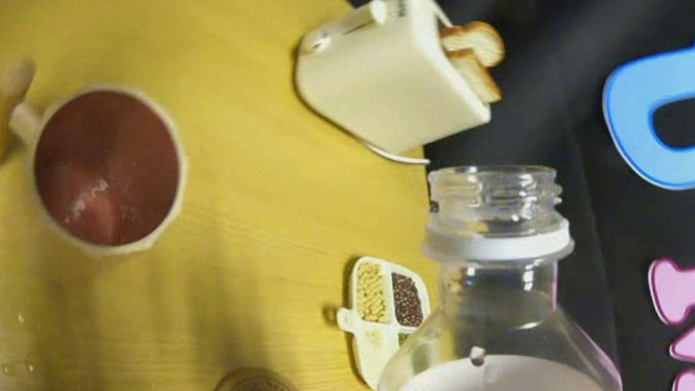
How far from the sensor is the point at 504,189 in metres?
0.078

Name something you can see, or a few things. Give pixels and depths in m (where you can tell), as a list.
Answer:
- cup [107, 166]
- bottle [499, 374]: 0.075 m
- small compartmented dish [387, 313]: 0.424 m
- cream toaster [384, 71]: 0.403 m
- yellow wooden table [225, 189]: 0.347 m

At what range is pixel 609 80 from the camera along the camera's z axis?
1.905 feet

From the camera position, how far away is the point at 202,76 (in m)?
0.367

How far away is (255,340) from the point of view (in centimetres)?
29.8

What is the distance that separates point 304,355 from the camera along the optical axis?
0.329 meters

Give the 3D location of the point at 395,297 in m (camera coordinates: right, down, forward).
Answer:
(0.051, 0.131, 0.448)

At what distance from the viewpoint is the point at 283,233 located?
38.3 centimetres

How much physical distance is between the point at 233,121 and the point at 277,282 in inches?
6.98

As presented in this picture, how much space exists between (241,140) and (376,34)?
0.176 m

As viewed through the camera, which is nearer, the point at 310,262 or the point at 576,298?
the point at 310,262

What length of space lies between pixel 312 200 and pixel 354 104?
0.425 ft

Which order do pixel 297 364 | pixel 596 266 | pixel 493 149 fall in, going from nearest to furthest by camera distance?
pixel 297 364, pixel 596 266, pixel 493 149

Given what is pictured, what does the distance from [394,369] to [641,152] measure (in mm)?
629

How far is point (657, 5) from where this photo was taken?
0.560 m

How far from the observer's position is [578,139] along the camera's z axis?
58.6 cm

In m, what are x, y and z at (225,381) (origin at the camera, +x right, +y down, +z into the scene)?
(-0.100, 0.141, 0.256)

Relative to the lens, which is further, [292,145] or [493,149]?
[493,149]
